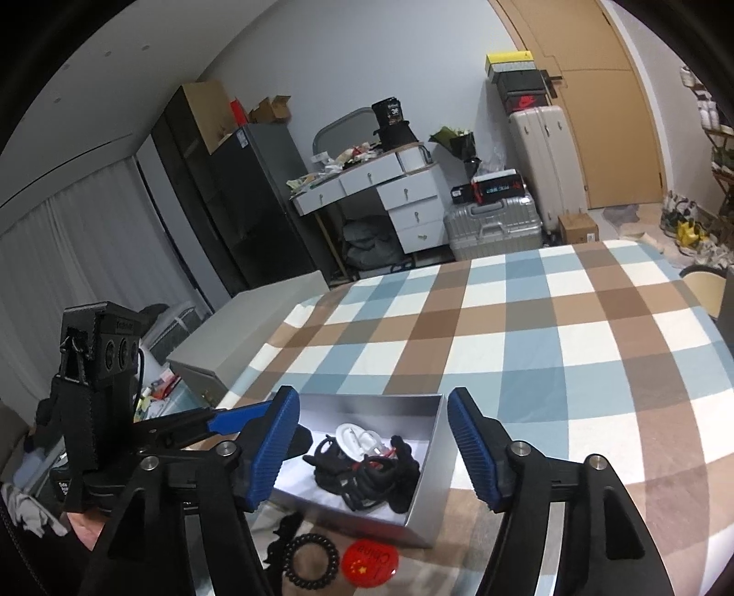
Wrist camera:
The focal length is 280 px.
Determine whether the spot at pixel (485,214) is positioned farther from the camera than the spot at pixel (351,83). Answer in JSON.

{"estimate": false}

What's the straight distance from the spot at pixel (489,283) over to the spot at pixel (485,214)? Measure in m. Answer in JSON.

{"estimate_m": 0.95}

farther from camera: the spot at pixel (354,160) or the spot at pixel (152,234)? Answer in JSON.

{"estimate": "spot at pixel (152,234)"}

Looking at this photo, what's the depth of the spot at pixel (468,106)? Measure in m. Answer in JSON.

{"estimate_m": 1.40}

What distance is the spot at pixel (195,489) from the camera at? Measure in m. Answer in JSON.

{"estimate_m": 0.05}

Could you estimate how far the spot at pixel (489,283) is from the camera? Measure in m. Answer in JSON.

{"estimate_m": 0.40}

Please estimate how far the spot at pixel (195,489) lies from the spot at pixel (468,106). Measure in m. Answer in JSON.

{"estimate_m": 2.07}

